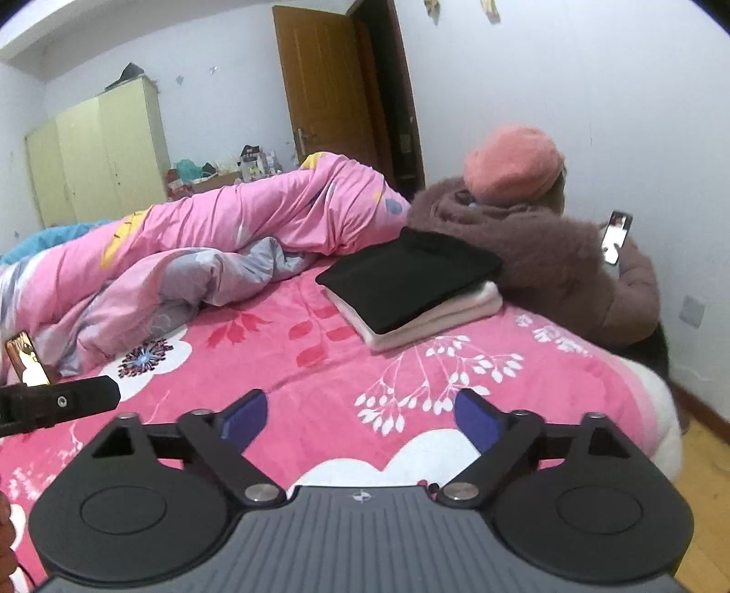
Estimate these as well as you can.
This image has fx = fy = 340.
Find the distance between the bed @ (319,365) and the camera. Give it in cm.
46 cm
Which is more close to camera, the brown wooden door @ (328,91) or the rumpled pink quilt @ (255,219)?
the rumpled pink quilt
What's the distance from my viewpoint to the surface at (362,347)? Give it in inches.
19 in
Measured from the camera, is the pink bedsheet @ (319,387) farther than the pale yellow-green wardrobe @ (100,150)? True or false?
false
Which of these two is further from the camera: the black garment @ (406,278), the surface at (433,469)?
the black garment @ (406,278)
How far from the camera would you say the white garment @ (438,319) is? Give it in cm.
47 cm
